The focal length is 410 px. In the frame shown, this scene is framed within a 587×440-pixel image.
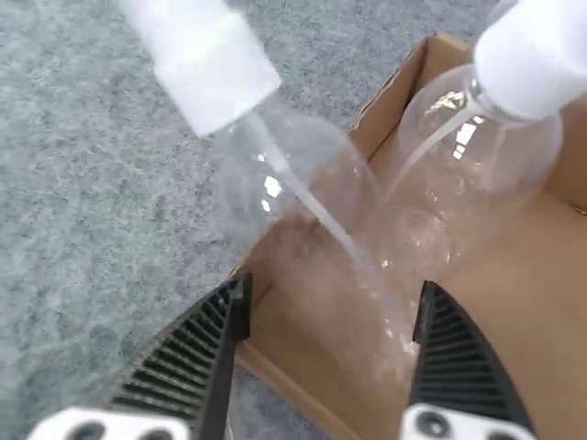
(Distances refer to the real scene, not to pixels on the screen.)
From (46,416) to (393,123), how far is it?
0.190 metres

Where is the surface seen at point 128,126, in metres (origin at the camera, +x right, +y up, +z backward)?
(-0.090, 0.048, -0.214)

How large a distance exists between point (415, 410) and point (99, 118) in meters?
0.208

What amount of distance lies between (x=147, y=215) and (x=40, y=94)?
0.099 meters

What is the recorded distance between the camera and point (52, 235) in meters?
0.187

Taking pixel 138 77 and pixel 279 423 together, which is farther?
pixel 138 77

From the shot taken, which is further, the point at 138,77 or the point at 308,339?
the point at 138,77

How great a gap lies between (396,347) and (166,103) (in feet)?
0.552

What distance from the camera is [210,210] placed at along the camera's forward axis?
0.195 m

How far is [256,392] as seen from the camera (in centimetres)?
16.0

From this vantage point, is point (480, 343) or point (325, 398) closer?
point (480, 343)

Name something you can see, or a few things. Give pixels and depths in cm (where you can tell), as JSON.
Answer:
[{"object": "tilted bottle", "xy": [303, 183]}, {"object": "standing bottle", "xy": [468, 137], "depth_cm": 10.9}]

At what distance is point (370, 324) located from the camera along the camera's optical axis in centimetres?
16.3

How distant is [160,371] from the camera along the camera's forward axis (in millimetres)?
85

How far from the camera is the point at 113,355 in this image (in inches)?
6.50

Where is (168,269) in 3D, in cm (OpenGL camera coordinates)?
(-5.9, -2.2, -18.1)

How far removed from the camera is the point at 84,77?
228 mm

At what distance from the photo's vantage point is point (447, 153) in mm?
118
